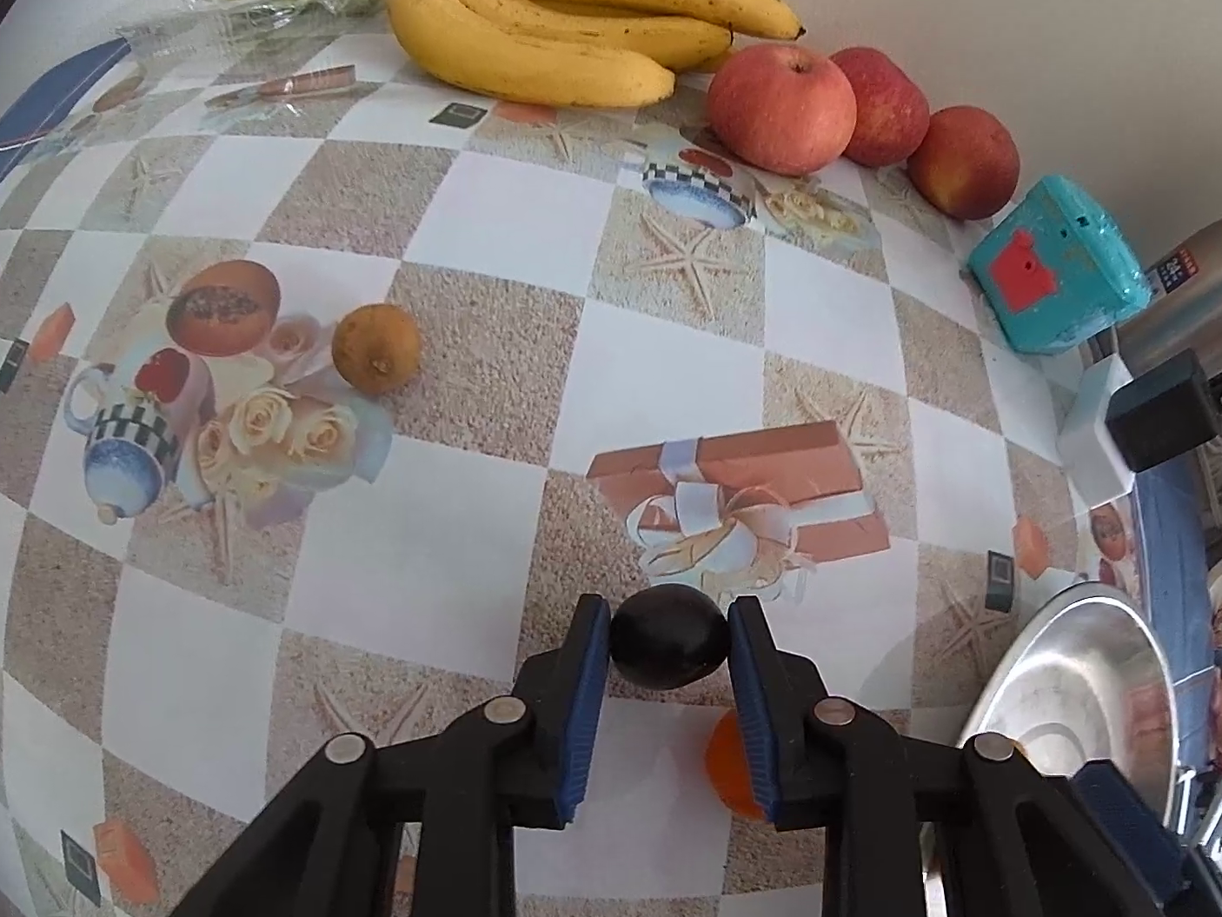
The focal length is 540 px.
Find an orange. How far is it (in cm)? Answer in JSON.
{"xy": [727, 770], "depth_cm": 11.8}
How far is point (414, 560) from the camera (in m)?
0.131
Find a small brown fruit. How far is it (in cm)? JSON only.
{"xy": [375, 348], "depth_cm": 12.6}
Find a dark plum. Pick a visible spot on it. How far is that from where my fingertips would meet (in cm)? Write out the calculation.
Where the fingertips would meet: pixel (660, 608), depth ~ 13.1 cm
Dark plum: pixel (669, 653), depth ~ 11.6 cm
Forward = object depth - fingertip depth = 11.6 - 13.1 = -1.5 cm
Right of the fingertips ~ 0.2 cm
Down from the fingertips ~ 0.7 cm
Straight-line distance = sqrt(forward**2 + right**2 + down**2) = sqrt((-1.5)**2 + 0.2**2 + 0.7**2) = 1.7 cm
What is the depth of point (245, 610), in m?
0.111
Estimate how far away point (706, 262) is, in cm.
19.5
